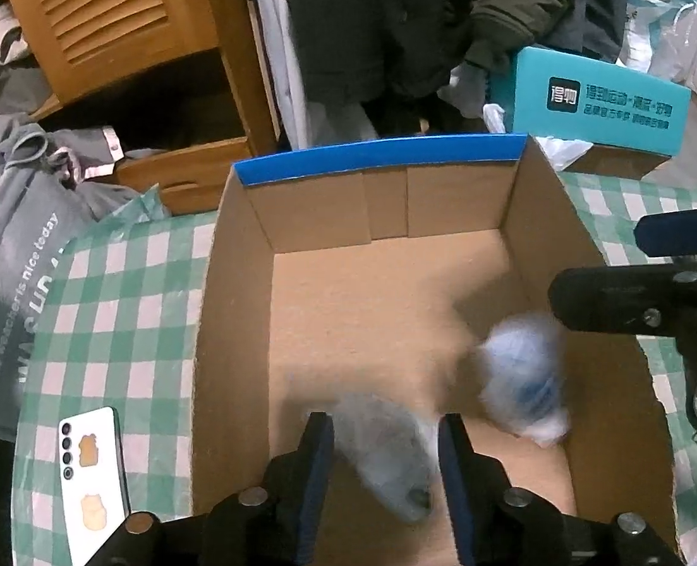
The picture puts the green checked cloth at column 120, row 289 at a depth of 363 millimeters.
Along the viewing axis, the teal box at column 600, row 106 lies beyond the white phone at column 91, row 485 by 192 millimeters.
As far as I can tell, pixel column 431, row 306 is 307 millimeters from the camera.
distance from the teal box at column 600, row 106 to the white phone at column 91, row 485 is roughly 759 millimeters
Checking pixel column 588, row 225 against pixel column 522, row 122, the farther from the camera turns out to be pixel column 522, row 122.
